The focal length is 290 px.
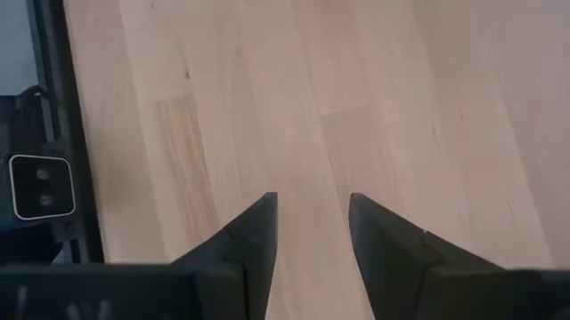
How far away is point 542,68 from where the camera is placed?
0.221 metres

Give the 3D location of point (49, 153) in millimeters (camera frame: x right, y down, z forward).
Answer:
(-179, -4, 219)

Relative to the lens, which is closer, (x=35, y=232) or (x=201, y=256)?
(x=201, y=256)

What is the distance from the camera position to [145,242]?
226 millimetres

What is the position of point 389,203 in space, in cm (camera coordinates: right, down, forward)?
(8.0, 3.4, 21.9)

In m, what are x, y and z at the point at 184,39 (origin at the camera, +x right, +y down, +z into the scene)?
(-0.081, -0.098, 0.237)

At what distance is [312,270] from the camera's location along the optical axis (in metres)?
0.218

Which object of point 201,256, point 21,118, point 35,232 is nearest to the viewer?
point 201,256

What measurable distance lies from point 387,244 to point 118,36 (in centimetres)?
26.6

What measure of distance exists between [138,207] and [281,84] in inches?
5.90

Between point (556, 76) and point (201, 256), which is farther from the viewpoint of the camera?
point (556, 76)

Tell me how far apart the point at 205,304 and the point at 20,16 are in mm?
328

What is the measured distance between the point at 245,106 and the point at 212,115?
0.027m

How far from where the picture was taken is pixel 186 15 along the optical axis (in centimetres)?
23.8

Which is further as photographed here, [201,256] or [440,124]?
[440,124]

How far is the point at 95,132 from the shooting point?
0.235 metres

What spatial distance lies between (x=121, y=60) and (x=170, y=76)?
0.147 ft

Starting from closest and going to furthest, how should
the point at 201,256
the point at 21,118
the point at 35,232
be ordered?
the point at 201,256
the point at 21,118
the point at 35,232

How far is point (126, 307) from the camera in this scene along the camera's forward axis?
3.5 cm

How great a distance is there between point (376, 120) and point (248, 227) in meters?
0.177

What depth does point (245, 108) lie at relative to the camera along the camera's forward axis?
9.05 inches

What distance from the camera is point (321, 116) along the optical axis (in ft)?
0.744

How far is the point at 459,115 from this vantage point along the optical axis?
22.2 cm
